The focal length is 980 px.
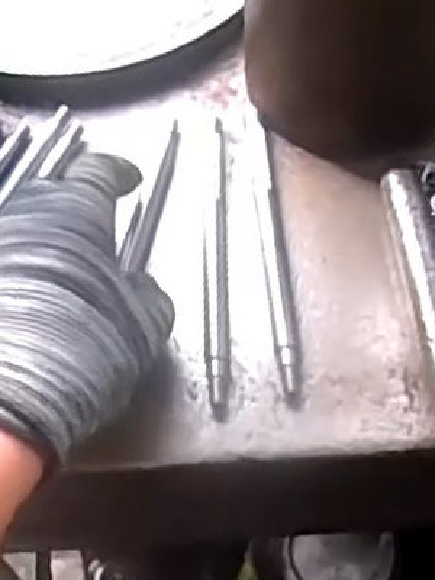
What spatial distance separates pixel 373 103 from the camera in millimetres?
500

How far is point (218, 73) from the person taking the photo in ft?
1.822

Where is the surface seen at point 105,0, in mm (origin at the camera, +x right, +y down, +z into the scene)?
(-63, -160, 564)

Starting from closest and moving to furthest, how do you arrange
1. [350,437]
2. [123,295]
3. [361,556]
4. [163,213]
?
[123,295]
[350,437]
[163,213]
[361,556]

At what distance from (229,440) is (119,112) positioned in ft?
0.652

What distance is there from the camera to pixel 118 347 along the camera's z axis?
0.397 m

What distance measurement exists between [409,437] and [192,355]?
0.358 feet

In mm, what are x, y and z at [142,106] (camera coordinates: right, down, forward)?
(-41, -100, 549)

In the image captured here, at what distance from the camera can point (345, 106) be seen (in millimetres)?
500

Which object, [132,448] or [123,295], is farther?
[132,448]

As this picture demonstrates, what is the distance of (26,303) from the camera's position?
15.33 inches

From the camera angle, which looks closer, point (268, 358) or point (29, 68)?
point (268, 358)

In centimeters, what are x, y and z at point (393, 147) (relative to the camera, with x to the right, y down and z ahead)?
(9.3, -7.5, 52.6)

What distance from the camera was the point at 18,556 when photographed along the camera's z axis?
0.828 meters

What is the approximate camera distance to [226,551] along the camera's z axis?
801mm

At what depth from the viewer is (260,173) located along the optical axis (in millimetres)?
514

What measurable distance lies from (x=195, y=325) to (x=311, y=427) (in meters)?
0.075

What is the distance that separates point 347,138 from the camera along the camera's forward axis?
0.516m

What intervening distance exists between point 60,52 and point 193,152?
0.094 meters

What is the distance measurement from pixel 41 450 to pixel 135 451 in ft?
0.304

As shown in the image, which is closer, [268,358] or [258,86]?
[268,358]

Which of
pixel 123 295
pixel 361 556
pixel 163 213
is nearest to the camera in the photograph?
pixel 123 295

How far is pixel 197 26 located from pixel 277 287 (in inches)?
6.48
